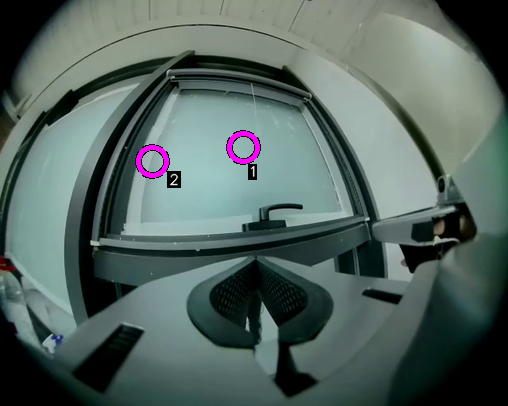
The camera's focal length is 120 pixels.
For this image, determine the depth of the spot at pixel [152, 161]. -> 30.4 cm.
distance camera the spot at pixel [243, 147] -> 41.4 cm.
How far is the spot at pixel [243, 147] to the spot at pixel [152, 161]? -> 31.8 cm.
